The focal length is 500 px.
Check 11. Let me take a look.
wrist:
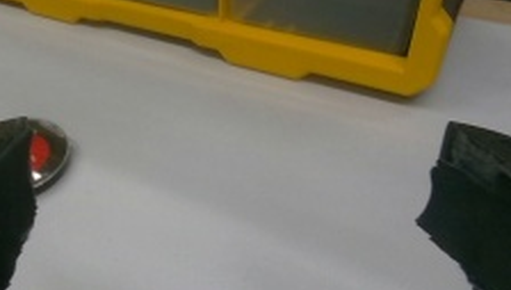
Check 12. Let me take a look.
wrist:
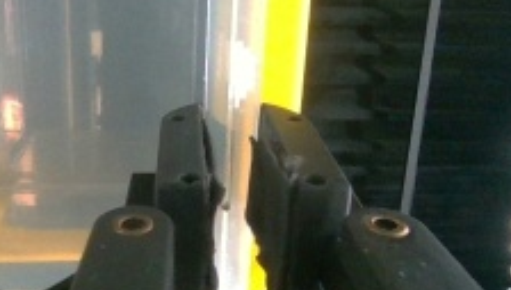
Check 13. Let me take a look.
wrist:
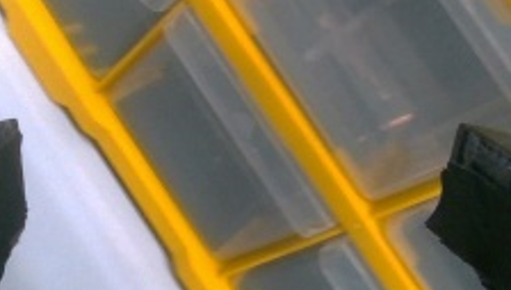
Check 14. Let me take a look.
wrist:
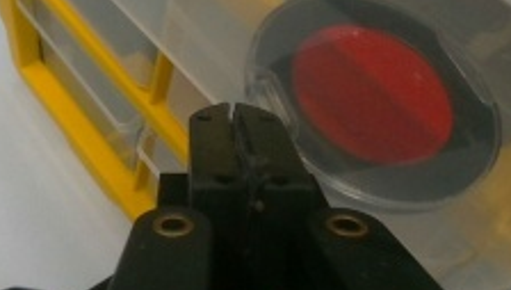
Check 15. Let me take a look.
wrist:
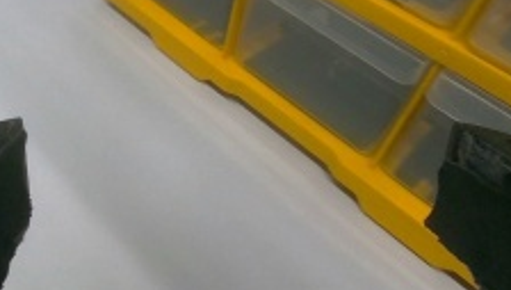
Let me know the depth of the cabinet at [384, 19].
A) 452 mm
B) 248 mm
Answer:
B) 248 mm
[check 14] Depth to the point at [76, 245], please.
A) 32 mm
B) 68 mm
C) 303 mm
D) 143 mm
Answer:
C) 303 mm
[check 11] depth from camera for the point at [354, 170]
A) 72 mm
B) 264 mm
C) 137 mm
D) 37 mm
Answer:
B) 264 mm
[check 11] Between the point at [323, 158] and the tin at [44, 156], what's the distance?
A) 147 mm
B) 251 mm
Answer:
A) 147 mm
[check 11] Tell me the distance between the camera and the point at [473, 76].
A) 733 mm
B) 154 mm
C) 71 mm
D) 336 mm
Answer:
D) 336 mm
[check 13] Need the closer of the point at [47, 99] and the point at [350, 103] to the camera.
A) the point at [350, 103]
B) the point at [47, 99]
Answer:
A) the point at [350, 103]
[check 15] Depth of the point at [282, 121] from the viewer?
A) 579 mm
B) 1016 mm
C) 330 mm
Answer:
C) 330 mm
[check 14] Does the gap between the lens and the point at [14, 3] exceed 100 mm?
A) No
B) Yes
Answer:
B) Yes
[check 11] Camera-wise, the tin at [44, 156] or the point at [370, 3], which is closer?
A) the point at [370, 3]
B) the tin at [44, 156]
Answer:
B) the tin at [44, 156]
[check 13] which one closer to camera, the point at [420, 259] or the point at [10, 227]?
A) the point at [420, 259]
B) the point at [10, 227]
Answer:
B) the point at [10, 227]
